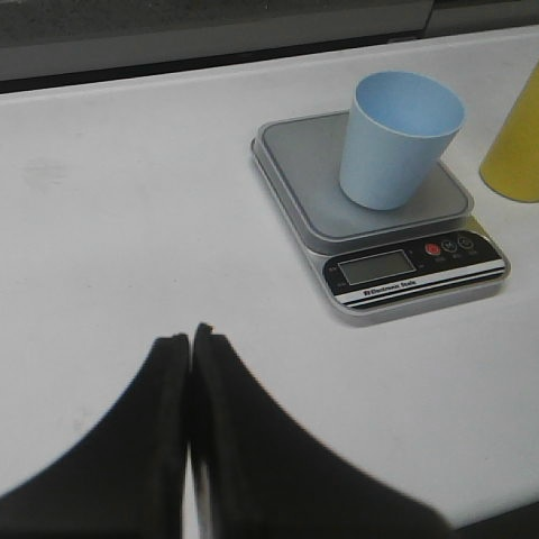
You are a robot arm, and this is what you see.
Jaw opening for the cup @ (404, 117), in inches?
Approx. 2.7 inches.
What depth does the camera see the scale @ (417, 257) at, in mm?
Approx. 423 millimeters.
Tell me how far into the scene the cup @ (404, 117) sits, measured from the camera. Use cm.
Approx. 42.1 centimeters.
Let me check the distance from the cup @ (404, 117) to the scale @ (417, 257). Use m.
Approx. 0.107 meters.
